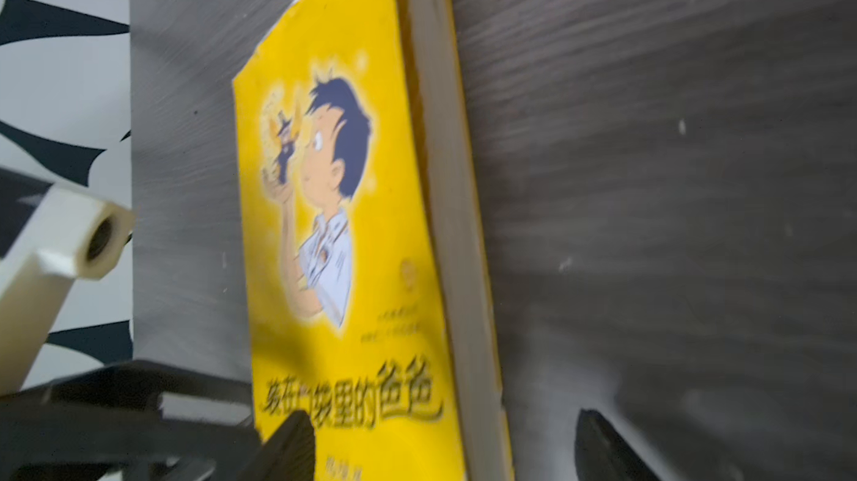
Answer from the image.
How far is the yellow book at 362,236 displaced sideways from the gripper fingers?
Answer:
Left: 2.6 cm.
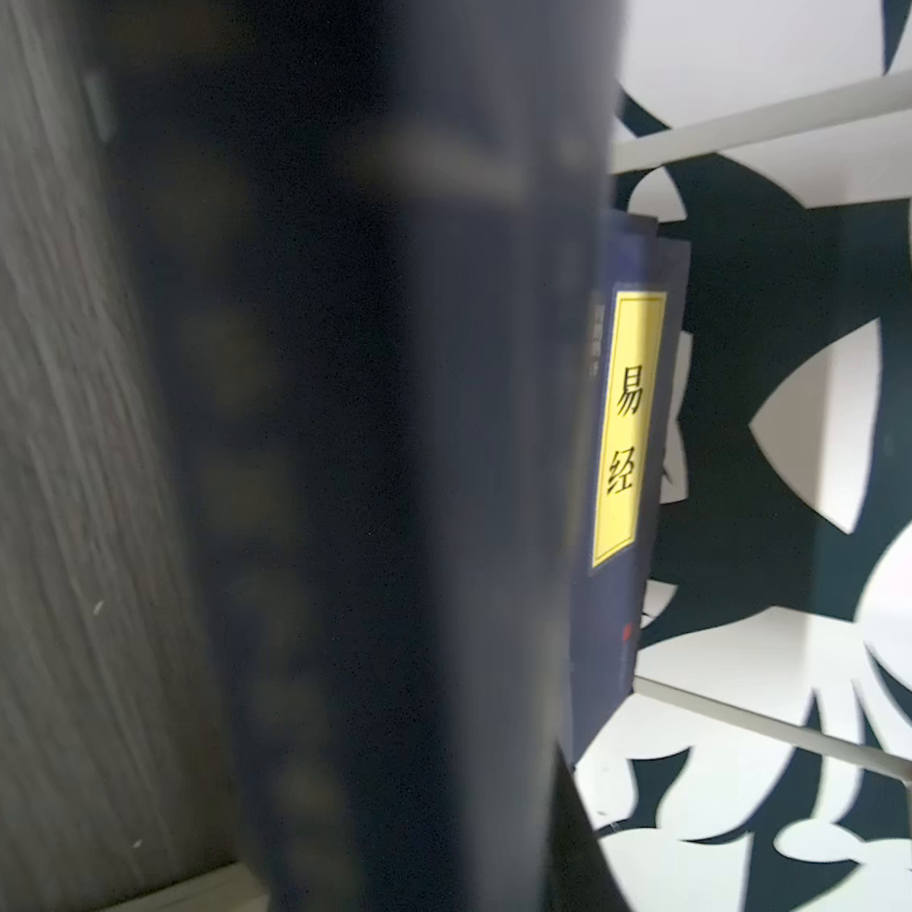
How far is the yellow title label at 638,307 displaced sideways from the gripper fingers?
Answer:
Right: 4.7 cm.
